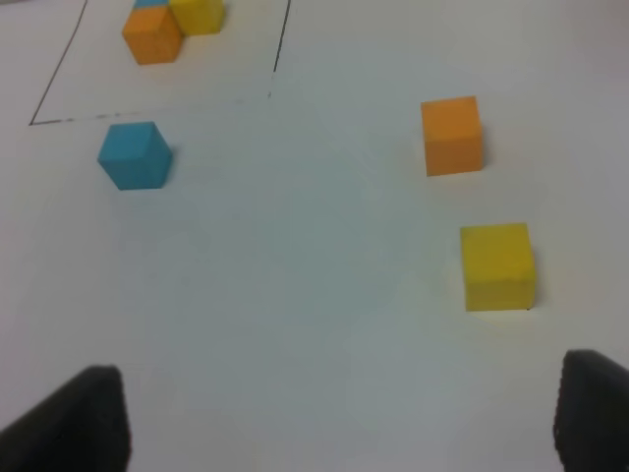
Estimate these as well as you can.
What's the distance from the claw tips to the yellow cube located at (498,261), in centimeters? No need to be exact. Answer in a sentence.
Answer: From the fingertips, the distance to the yellow cube located at (498,261) comes to 26 centimeters.
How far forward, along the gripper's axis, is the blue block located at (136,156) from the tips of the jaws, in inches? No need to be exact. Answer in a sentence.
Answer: Looking down the gripper's axis, the fingertips are behind the blue block located at (136,156) by 15 inches.
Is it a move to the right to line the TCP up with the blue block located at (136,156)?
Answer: nope
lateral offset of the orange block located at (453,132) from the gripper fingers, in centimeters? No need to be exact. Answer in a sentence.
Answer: For the fingers to line up with the orange block located at (453,132), the hand should shift 10 centimeters right.
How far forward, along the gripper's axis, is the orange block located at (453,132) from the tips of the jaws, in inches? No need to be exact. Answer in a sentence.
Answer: The remaining forward travel before the fingers are even with the orange block located at (453,132) is 13 inches.
